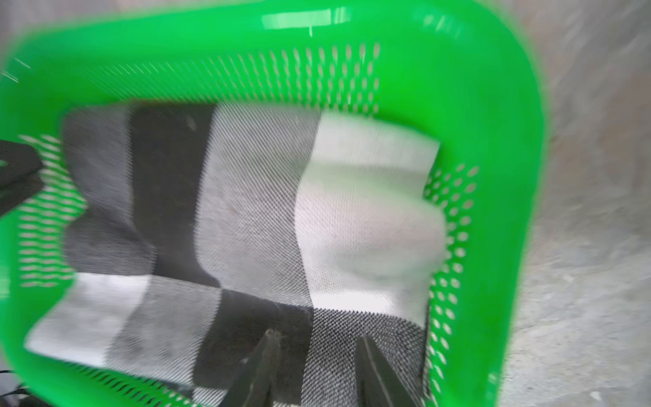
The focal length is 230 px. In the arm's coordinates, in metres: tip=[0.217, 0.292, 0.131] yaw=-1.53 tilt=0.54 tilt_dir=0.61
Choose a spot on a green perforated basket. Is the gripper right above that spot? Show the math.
Green perforated basket: at (428, 65)
Going straight down, the gripper lands at: (348, 288)
Error right in the image ≈ 0.044 m
Error up in the image ≈ 0.119 m
Image right, in the arm's axes = (cos(yaw), sin(yaw)) = (cos(-1.53), sin(-1.53)) = (0.041, -0.999)
Image up, in the arm's axes = (-sin(yaw), cos(yaw)) = (0.999, 0.041)
Move = error right · image right + error up · image up = 0.044 · (0.041, -0.999) + 0.119 · (0.999, 0.041) = (0.121, -0.039) m
Target = tip + move = (0.217, 0.292) + (0.121, -0.039) = (0.338, 0.253) m
Distance to move = √(0.121² + (-0.039)²) = 0.127 m
Lined up (within 0.02 m)? 0.127 ≥ 0.02, so no
